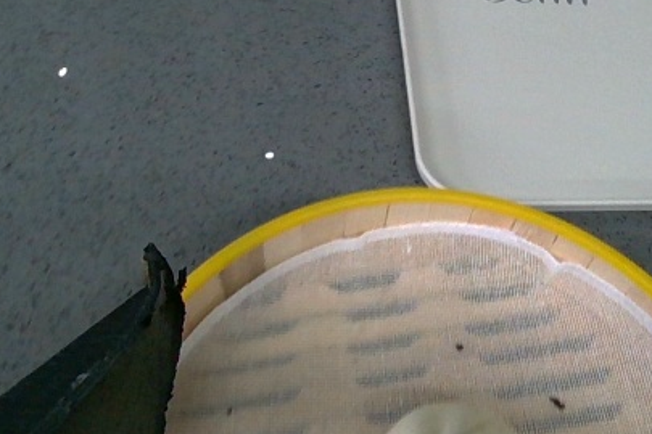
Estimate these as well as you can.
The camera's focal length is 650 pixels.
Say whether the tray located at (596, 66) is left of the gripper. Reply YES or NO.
NO

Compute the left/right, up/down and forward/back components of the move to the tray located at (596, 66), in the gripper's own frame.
12.9 centimetres right; 8.4 centimetres down; 31.6 centimetres forward

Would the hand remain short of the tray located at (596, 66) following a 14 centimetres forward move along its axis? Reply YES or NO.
YES

